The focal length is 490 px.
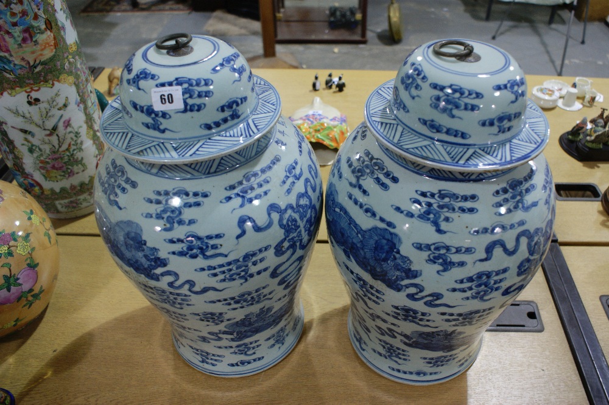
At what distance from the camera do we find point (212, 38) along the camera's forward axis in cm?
82

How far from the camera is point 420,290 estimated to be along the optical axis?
797 mm

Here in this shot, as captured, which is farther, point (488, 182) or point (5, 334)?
point (5, 334)

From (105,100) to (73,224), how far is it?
46cm

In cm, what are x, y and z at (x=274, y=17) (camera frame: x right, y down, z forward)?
(-18, -112, 296)

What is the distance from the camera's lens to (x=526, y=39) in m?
3.61

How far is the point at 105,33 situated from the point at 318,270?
328 cm

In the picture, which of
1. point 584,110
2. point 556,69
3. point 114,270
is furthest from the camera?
point 556,69

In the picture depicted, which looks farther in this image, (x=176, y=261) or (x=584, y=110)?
(x=584, y=110)

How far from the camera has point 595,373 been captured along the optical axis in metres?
1.07

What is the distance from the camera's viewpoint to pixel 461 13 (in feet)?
13.2

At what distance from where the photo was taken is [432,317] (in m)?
0.85

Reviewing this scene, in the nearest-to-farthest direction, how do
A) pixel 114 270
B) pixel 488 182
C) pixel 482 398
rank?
pixel 488 182, pixel 482 398, pixel 114 270

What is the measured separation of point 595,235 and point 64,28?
1548 millimetres

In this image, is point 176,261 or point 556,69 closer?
point 176,261

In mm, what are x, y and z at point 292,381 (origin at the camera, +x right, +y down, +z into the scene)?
(-28, 401, 1095)

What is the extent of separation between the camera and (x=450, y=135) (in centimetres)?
71

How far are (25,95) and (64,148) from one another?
181 millimetres

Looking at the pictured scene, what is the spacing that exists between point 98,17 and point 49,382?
370 centimetres

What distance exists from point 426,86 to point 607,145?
1.25m

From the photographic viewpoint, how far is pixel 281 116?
941mm

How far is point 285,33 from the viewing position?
11.8ft

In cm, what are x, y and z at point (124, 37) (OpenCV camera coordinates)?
(-138, -126, 375)
